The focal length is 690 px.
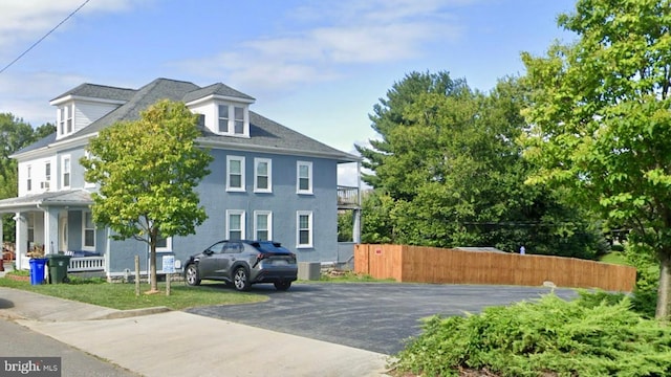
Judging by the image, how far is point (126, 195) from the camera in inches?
747

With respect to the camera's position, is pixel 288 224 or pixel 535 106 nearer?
pixel 535 106

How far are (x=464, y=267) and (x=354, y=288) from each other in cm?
1233

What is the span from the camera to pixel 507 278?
1441 inches

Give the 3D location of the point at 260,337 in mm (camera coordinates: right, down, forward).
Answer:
(-1299, 2589, 12000)

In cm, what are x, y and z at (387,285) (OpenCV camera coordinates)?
(210, 393, 2805)

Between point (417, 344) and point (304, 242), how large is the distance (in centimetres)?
2423

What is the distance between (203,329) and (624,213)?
7.81 metres

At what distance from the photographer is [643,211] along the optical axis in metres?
9.47

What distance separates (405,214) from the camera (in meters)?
44.5

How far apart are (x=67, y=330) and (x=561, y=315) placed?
9.41 m

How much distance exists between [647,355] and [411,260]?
25.3 metres

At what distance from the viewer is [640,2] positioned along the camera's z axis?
873cm

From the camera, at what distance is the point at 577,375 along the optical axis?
7.80m

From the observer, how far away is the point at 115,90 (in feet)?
110

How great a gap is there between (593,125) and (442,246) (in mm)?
34425

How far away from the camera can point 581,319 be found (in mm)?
8492

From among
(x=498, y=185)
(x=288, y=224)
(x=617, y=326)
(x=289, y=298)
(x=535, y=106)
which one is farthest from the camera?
(x=498, y=185)

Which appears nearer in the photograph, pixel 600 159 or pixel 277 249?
pixel 600 159

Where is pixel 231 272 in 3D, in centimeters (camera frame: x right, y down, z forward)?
(-320, 259, 2127)

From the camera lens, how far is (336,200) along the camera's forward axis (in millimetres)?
34469

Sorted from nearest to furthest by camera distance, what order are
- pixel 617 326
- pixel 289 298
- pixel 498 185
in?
pixel 617 326 < pixel 289 298 < pixel 498 185
